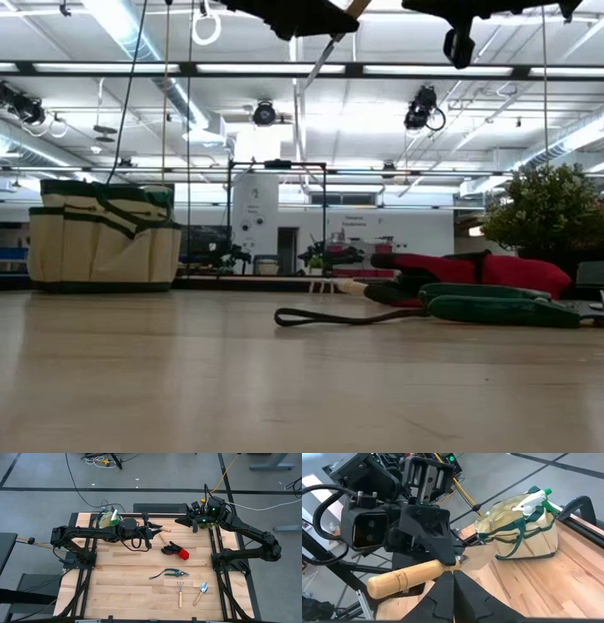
I want to know how far the gardening bag at column 518, row 528 is from the camera. (in centimetres) Number only.
Answer:
50.2
How far does the gardening bag at column 518, row 528 sit from the spot at pixel column 575, row 517, in centimetres? Number only.
Answer:
21.3
Report the depth value at the spot at pixel column 534, row 585. (in centimetres) Number only.
Answer:
51.4
How far does the spot at pixel column 515, row 596 lie from the point of view of this shot, in centimetres? Number only.
Answer:
51.6
What distance is the spot at pixel column 312, row 548 from the camera at, in centimetres? Number only.
Answer:
62.4
What is the distance between the camera and the spot at pixel column 591, row 465, in centimetres? Number only.
Answer:
230.9
